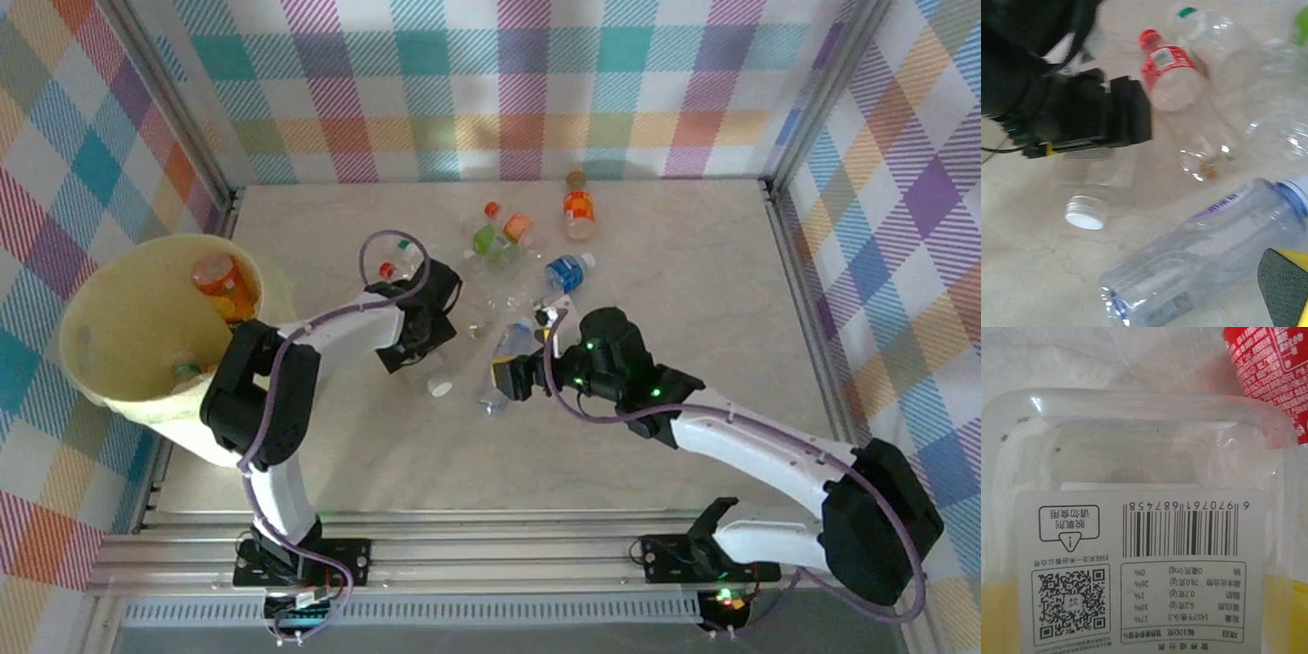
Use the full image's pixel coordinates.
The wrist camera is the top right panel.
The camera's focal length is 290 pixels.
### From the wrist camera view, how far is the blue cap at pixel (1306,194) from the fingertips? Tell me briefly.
The distance separating the blue cap at pixel (1306,194) from the fingertips is 18.9 cm.

